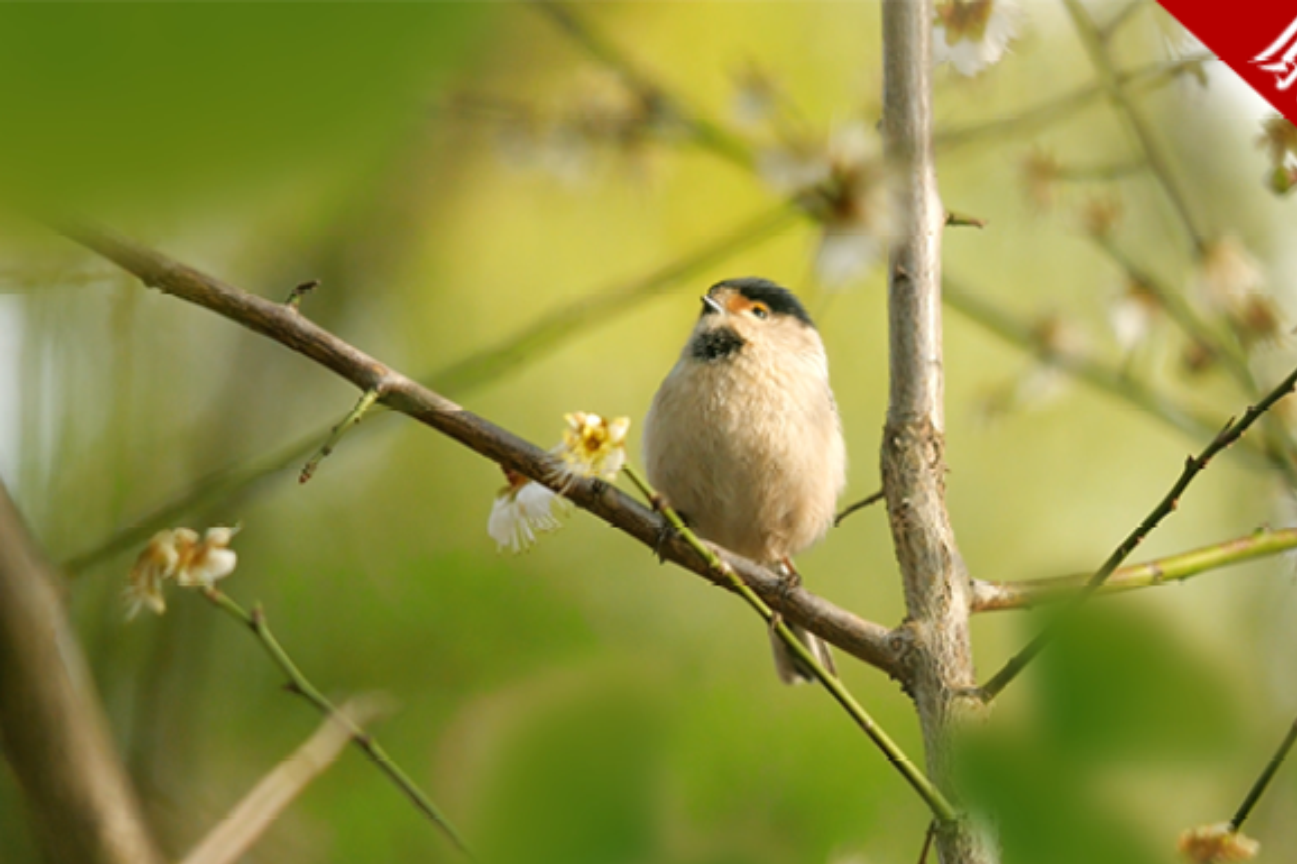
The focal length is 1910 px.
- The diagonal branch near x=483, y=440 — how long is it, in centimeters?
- Best guess, 23.0 cm.
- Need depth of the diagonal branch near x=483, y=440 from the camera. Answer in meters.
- The depth is 0.474 m.
